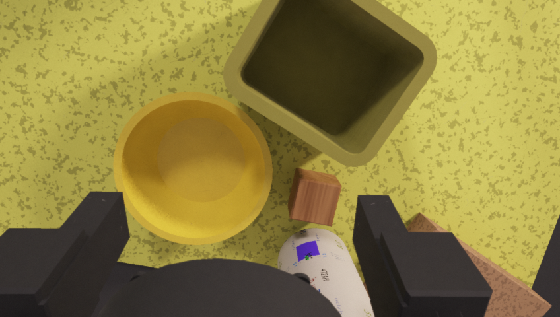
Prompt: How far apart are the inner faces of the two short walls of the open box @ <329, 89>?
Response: About 0.08 m.

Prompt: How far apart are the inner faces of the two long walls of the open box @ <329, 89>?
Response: About 0.06 m.

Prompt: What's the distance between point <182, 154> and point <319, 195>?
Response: About 0.10 m.

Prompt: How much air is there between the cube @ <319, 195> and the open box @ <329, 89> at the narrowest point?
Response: About 0.02 m.

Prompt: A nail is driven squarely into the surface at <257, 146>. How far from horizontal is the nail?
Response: About 21°.

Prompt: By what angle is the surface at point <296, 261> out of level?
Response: About 90°.

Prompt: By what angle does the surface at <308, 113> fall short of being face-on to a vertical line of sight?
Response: About 0°.

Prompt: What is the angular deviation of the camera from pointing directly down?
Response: About 13°.

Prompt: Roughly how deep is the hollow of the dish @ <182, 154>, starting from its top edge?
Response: About 0.03 m.

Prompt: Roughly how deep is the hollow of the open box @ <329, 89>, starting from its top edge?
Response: About 0.06 m.

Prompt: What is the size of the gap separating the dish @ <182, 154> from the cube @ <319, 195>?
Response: About 0.02 m.

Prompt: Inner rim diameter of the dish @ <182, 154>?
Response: About 0.09 m.

